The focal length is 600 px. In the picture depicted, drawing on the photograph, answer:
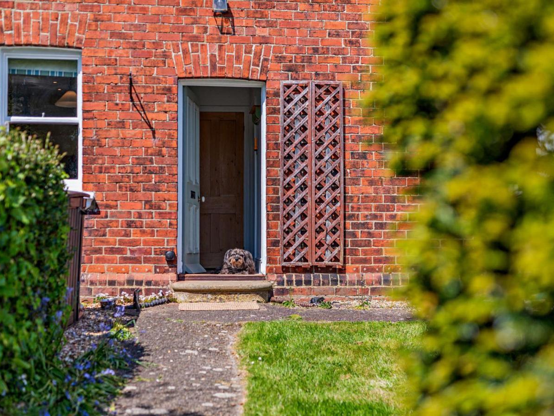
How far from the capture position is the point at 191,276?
24.9 ft

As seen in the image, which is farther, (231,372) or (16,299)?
(231,372)

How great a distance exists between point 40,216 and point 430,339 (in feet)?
7.68

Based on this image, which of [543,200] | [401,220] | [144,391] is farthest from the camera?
[144,391]

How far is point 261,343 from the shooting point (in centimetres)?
495

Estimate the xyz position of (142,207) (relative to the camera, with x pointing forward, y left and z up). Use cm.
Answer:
(741, 166, 0)

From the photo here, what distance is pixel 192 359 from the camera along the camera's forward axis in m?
4.53

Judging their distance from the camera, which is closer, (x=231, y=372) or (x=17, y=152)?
(x=17, y=152)

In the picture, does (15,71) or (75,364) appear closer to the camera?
(75,364)

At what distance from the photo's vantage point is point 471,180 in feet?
5.02

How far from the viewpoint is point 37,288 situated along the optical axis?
339 centimetres

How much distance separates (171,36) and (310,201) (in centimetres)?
268

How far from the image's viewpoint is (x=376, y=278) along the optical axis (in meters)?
7.65

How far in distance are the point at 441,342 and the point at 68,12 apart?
692 centimetres

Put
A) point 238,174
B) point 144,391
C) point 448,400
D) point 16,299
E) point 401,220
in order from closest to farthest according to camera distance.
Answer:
point 448,400, point 401,220, point 16,299, point 144,391, point 238,174

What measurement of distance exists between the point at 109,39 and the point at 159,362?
4.55 m

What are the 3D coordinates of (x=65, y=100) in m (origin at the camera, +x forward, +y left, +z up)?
(7.50, 2.64, 1.34)

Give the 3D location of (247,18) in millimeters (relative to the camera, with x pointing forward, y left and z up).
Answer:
(7565, 368, 2378)

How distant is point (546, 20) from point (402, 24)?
1.91 feet

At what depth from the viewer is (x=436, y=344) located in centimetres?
178

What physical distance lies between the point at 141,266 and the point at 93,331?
2470 millimetres

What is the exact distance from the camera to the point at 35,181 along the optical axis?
3269 mm

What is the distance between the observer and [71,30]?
288 inches
